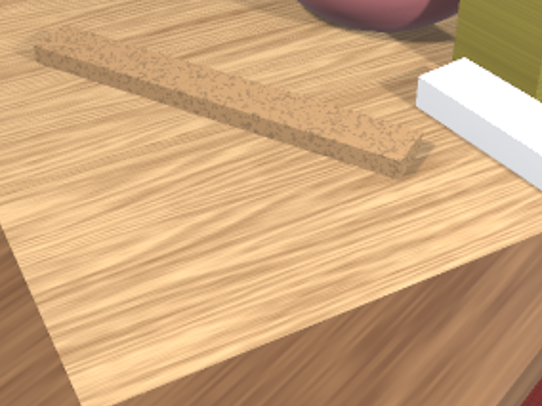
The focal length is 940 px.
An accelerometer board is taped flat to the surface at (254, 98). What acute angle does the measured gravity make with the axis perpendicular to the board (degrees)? 0 deg
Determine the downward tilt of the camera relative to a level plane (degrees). 40 deg
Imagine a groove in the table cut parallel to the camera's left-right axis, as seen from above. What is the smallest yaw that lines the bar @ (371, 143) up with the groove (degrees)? 29 deg
